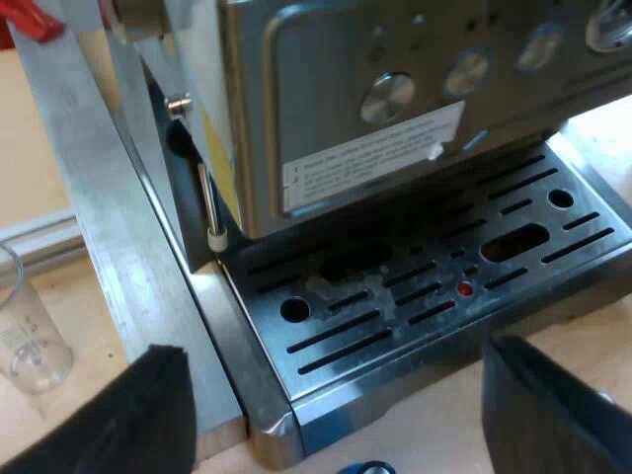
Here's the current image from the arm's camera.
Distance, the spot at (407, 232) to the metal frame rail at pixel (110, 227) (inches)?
Estimated: 8 in.
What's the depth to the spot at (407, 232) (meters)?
Estimated at 0.43 m.
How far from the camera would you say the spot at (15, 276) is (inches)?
14 in from the camera.
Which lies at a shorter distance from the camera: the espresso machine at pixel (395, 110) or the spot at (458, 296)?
It looks like the espresso machine at pixel (395, 110) is nearer.
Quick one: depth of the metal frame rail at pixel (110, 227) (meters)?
Close to 0.42 m.
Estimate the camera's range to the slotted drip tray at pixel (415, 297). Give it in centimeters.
40 cm.
